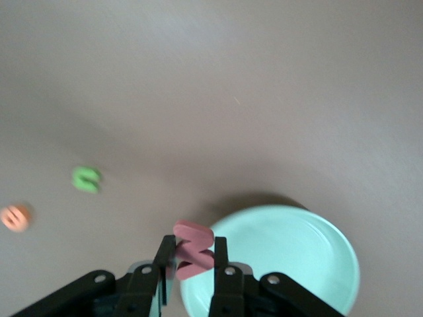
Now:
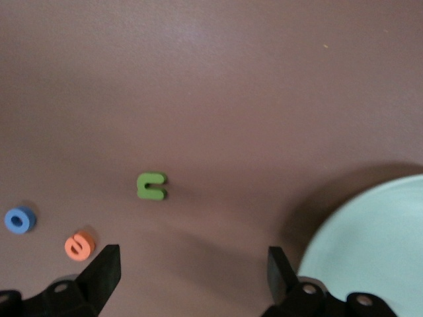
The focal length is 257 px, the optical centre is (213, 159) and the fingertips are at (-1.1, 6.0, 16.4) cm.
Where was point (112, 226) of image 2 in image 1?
[48, 206]
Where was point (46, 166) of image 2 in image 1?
out of view
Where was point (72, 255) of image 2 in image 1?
[9, 225]
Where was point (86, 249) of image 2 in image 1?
[23, 222]
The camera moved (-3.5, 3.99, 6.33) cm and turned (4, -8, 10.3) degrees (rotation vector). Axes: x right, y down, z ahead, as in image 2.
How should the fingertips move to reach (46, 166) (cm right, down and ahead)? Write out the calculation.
In image 1: out of view, so can't triangulate
Depth ≈ 23.5 cm
Right of the camera = (x − centre x) × depth ÷ focal length = (46 − 213) × 23.5 ÷ 257 = -15.3 cm
Down from the camera = (y − centre y) × depth ÷ focal length = (166 − 159) × 23.5 ÷ 257 = 0.6 cm
From the fingertips = (right, down, depth) − fingertips = (-15.3, 0.6, 23.5) − (-1.1, 6.0, 16.4) = (-14.2, -5.4, 7.1) cm
Between the fingers? no
